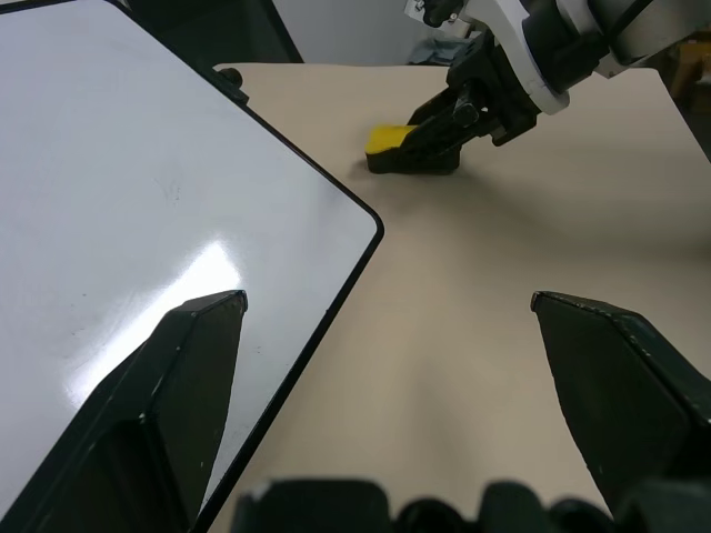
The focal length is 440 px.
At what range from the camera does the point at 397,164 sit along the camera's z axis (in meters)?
0.356

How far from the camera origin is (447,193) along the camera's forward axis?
35.0cm

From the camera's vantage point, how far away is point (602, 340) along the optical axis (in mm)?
76

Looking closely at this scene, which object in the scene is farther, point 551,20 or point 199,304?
point 551,20

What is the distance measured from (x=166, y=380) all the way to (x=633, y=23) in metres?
0.289

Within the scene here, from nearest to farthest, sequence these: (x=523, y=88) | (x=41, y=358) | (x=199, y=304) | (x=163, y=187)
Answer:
1. (x=199, y=304)
2. (x=41, y=358)
3. (x=163, y=187)
4. (x=523, y=88)

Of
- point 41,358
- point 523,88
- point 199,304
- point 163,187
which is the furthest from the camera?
point 523,88

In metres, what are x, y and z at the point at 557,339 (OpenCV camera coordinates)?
(0.043, 0.015, 0.093)

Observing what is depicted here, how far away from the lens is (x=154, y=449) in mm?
60

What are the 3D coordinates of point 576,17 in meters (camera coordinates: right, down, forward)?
(0.123, -0.140, 0.241)

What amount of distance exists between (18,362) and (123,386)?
0.091 m

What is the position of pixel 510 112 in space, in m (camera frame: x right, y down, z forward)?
(0.102, -0.102, 0.286)

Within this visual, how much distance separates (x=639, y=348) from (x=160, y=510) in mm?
78

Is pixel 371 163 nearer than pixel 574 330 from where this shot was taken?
No

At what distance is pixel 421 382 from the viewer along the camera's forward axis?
0.737ft

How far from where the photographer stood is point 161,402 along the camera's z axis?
0.060 metres

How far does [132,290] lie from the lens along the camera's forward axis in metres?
0.156

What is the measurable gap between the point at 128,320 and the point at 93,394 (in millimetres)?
97

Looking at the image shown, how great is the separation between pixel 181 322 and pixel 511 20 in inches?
10.30

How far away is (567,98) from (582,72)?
20mm

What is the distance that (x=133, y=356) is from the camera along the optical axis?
6.7 centimetres

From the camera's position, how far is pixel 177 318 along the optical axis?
0.244 feet

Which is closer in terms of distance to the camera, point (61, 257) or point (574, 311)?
point (574, 311)
